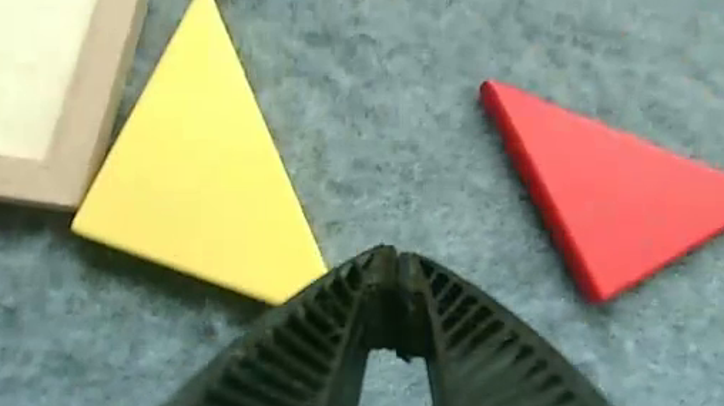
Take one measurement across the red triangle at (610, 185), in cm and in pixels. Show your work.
Real span ≈ 4.4 cm
Endpoints: (574, 276), (631, 135)
Span in pixels = √((631 - 574)² + (276 - 135)²) = 152 px
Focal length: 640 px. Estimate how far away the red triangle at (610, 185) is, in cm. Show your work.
Distance = focal length · real span / span in pixels = 640 · 4.4 / 152 = 18.5 cm
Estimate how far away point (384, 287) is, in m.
0.113
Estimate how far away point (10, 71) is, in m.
0.157
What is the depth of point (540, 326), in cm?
17.3
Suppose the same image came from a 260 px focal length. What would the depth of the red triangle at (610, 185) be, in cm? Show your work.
Distance = focal length · real span / span in pixels = 260 · 4.4 / 152 = 7.5 cm
